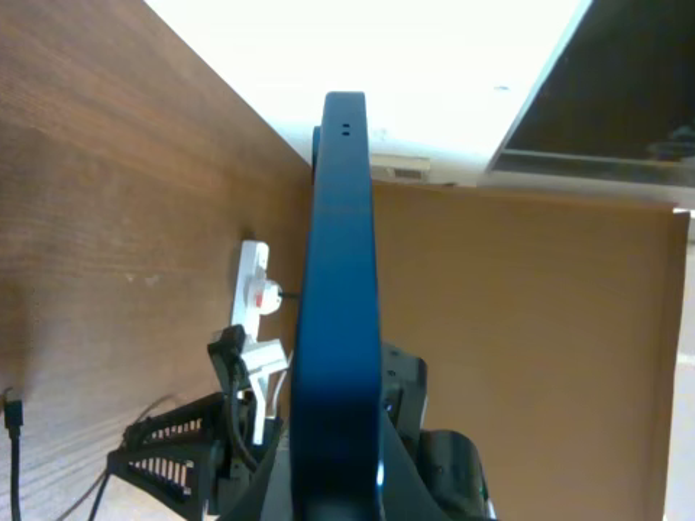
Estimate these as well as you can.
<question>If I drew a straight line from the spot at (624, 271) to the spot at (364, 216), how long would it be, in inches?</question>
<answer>41.6 inches</answer>
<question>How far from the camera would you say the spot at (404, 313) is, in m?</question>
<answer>1.049 meters</answer>
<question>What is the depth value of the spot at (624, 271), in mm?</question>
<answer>975 millimeters</answer>
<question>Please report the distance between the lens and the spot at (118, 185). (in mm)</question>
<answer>417 millimeters</answer>
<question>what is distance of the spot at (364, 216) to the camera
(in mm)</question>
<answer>91 millimeters</answer>
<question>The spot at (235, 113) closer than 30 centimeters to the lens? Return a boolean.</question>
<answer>False</answer>
